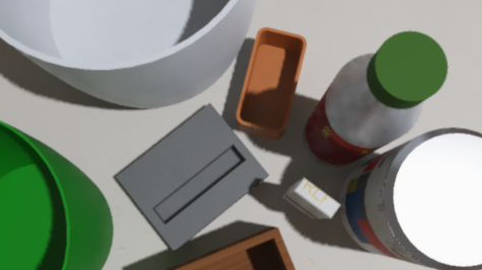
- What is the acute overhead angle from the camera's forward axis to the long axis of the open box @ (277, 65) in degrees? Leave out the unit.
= 15
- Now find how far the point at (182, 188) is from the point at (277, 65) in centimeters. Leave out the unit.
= 12.0
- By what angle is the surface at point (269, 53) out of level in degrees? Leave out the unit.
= 0
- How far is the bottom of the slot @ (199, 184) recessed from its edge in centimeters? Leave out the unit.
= 1.0
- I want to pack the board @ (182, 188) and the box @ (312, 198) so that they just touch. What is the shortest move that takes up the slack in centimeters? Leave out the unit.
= 1.8
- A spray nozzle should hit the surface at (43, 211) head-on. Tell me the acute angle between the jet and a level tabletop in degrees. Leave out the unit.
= 90
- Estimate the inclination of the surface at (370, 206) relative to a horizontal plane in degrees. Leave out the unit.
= 90
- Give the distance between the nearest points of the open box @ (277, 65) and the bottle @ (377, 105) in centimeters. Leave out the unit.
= 1.4
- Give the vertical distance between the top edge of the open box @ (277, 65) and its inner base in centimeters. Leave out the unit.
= 2.5
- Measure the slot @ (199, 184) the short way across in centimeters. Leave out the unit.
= 1.5
